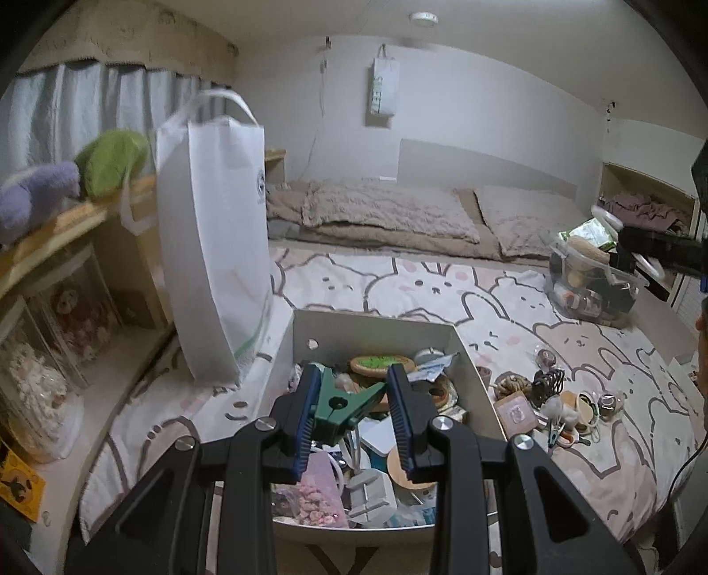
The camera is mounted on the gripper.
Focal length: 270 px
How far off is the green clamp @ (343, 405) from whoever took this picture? The camera is 0.108m from the green clamp @ (343, 405).
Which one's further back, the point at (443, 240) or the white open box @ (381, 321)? It would be the point at (443, 240).
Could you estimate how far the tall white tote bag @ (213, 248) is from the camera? Roughly 0.302m.
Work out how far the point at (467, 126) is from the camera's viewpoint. Estimated at 1.058m.
